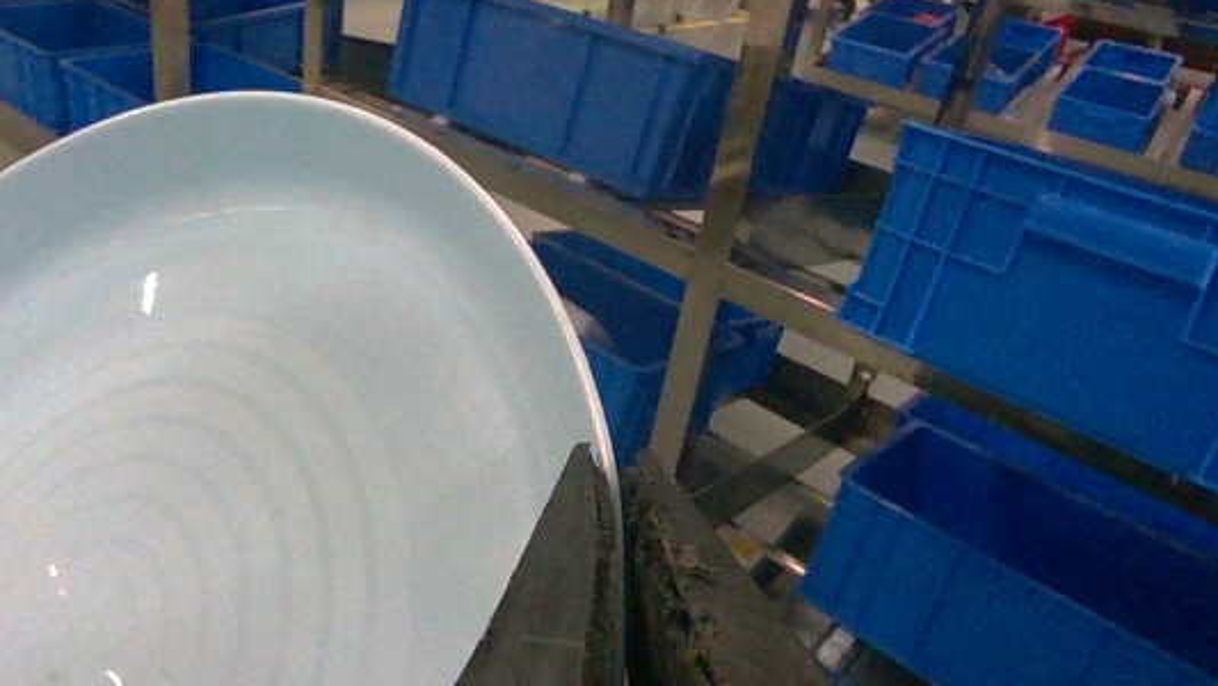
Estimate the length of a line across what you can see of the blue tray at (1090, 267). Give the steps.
Real size ≈ 17.3 cm
Edges: (1038, 411), (1123, 177)
Apparent size = √((1123 - 1038)² + (411 - 177)²) = 249 px
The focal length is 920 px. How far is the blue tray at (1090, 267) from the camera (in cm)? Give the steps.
Depth = focal length × real size / apparent size = 920 × 17.3 / 249 = 63.9 cm
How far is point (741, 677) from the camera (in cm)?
6.7
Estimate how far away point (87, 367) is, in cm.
16.5
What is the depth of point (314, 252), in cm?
15.4
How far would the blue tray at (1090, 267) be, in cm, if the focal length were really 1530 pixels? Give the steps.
Depth = focal length × real size / apparent size = 1530 × 17.3 / 249 = 106.3 cm
